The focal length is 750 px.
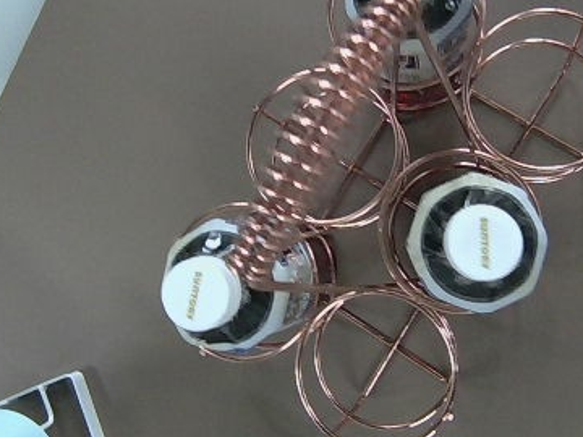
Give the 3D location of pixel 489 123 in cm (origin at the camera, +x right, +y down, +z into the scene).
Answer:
(13.4, -6.4, 50.0)

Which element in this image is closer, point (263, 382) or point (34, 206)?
point (263, 382)

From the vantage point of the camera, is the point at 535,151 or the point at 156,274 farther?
the point at 156,274

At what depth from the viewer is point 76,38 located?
0.576 meters

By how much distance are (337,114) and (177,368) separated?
31.0cm

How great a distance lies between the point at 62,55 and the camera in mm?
578

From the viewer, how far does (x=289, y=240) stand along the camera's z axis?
31.2 centimetres

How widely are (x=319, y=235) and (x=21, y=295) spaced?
0.231m

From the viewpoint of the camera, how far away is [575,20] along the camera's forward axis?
49.0 centimetres

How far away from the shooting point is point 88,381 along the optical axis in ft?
1.837

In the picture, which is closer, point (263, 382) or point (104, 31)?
point (263, 382)

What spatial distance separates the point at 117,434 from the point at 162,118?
228 mm

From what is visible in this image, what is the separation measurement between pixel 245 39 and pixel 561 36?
22.1cm

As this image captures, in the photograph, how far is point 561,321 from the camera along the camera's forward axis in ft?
1.581

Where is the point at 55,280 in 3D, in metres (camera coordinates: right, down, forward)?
(-0.173, 0.045, 0.570)

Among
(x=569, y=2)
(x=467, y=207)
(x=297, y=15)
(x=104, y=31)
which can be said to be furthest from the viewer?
(x=104, y=31)

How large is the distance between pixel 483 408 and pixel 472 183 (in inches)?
8.72

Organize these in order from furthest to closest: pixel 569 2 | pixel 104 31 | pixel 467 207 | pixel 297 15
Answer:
1. pixel 104 31
2. pixel 297 15
3. pixel 569 2
4. pixel 467 207

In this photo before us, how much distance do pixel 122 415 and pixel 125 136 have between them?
0.200m

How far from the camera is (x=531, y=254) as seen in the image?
0.317m

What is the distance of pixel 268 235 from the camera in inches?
12.13

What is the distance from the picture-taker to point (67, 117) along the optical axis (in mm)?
575

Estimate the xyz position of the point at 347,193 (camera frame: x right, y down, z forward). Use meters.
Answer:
(0.039, -0.017, 0.521)
